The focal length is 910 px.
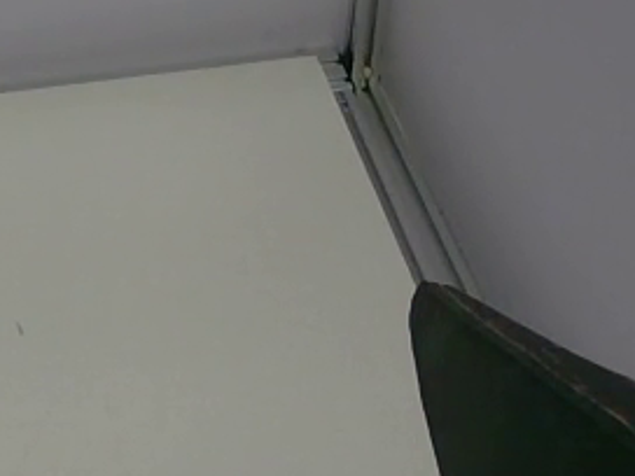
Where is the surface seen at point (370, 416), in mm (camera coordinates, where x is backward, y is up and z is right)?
(-611, -115, 32)

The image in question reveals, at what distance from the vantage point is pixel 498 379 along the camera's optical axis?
4.73 inches

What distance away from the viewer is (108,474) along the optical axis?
1.847 ft

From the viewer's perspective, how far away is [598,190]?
57.0 cm

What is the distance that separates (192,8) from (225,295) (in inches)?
12.40

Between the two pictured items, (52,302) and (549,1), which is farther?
(52,302)

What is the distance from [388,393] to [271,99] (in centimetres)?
32.3

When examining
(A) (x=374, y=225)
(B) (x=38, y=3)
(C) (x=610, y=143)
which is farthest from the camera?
(B) (x=38, y=3)

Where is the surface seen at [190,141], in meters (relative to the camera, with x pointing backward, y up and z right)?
(-0.790, 0.085, -0.112)

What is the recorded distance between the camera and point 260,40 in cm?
89.2

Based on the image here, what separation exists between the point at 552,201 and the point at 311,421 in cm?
21.1

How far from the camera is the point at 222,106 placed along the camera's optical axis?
2.711ft

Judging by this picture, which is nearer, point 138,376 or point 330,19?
point 138,376

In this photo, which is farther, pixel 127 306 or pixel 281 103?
pixel 281 103

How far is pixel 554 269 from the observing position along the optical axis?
2.088 ft

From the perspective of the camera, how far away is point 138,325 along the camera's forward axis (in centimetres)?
64.6

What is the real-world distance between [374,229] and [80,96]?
30.6cm

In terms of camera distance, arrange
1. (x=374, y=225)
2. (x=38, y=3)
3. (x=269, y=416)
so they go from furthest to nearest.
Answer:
1. (x=38, y=3)
2. (x=374, y=225)
3. (x=269, y=416)

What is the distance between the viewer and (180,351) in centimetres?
63.3

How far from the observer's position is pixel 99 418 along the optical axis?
59.0 centimetres

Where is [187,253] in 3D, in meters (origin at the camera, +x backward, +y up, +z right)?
(-0.699, -0.012, -0.101)

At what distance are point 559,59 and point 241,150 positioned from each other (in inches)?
11.38
